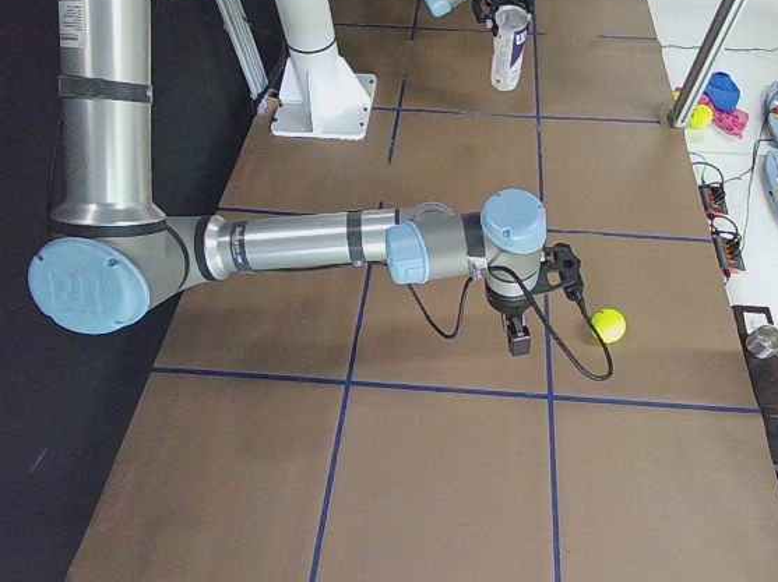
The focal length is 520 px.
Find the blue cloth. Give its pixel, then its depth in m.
(724, 92), 1.648 m
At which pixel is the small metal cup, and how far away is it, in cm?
(767, 341), 108.2 cm
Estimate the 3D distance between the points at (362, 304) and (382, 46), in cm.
92.2
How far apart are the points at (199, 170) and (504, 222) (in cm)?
107.0
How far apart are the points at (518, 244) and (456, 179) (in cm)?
75.9
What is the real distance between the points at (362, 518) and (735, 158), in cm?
137.4
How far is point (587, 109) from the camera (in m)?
1.486
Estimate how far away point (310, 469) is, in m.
0.932
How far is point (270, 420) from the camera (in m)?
0.979
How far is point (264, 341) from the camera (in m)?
1.071
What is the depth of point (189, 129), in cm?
127.4
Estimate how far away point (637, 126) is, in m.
1.444
